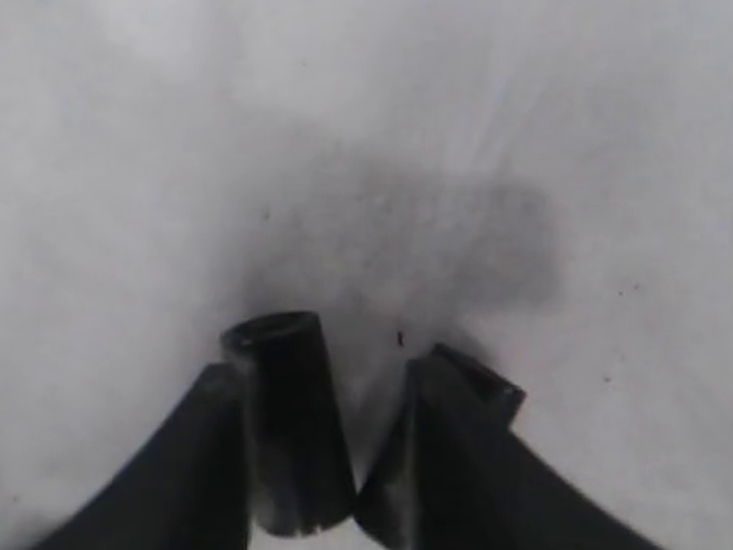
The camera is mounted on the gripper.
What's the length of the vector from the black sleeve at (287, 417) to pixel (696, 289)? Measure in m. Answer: 0.082
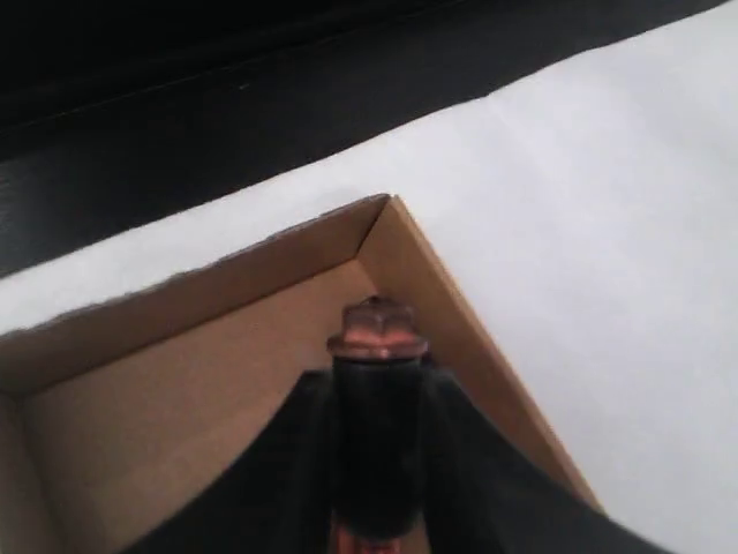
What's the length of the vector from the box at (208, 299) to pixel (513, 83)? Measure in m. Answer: 0.187
